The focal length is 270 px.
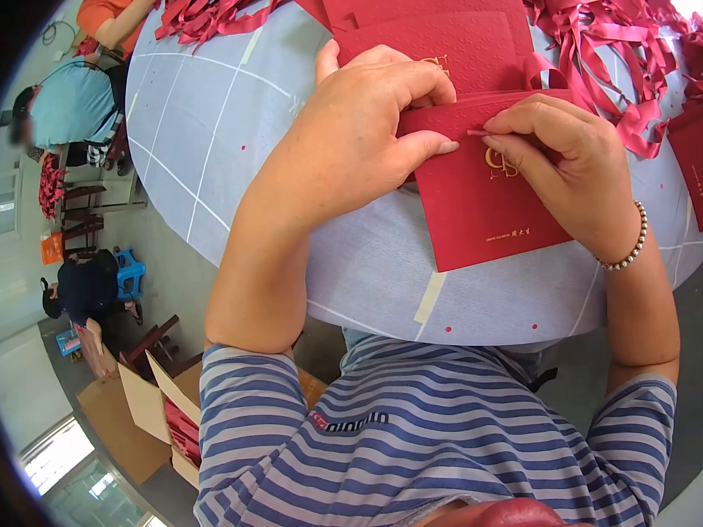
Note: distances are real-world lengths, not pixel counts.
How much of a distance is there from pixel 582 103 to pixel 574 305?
8.00 inches

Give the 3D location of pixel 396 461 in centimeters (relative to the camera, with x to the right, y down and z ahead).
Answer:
(2.9, 15.4, 16.7)

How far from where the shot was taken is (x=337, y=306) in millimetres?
264

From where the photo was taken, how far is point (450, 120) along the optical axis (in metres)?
0.15

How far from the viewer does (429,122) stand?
0.16 m

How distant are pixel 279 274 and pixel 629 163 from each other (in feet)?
1.15

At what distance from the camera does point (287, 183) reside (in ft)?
0.41

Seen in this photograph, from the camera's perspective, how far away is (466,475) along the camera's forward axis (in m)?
0.14

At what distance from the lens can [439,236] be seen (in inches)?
8.35

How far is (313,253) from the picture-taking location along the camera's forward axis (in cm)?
26.0

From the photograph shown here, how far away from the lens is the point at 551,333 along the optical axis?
0.21 m

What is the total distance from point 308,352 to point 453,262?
1.21m

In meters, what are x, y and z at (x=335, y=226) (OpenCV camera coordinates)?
(-0.015, -0.034, 0.248)

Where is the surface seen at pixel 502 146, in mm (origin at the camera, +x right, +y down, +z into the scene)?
(93, -75, 140)

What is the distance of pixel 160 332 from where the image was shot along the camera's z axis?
5.126 ft

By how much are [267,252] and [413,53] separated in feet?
0.58
